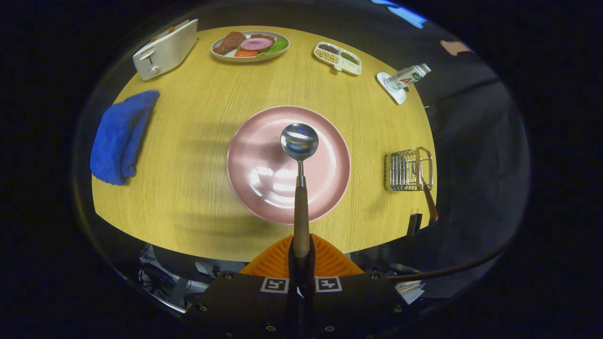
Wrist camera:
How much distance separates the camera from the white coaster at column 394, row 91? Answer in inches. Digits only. 16.8
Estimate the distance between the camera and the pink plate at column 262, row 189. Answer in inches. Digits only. 9.3
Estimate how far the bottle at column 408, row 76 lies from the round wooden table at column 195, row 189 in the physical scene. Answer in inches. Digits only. 25.7
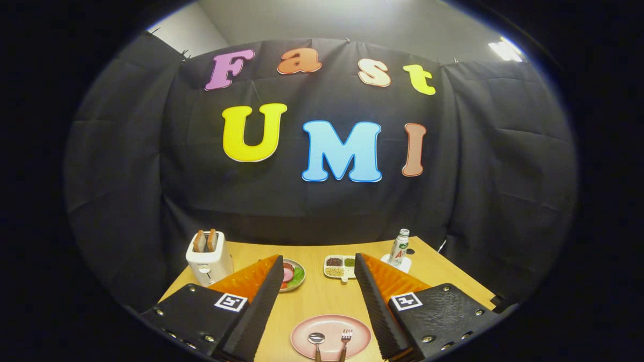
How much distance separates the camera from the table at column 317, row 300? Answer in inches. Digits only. 17.0
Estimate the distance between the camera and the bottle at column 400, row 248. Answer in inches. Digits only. 23.7
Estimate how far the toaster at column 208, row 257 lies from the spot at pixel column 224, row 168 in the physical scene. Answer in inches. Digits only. 18.9
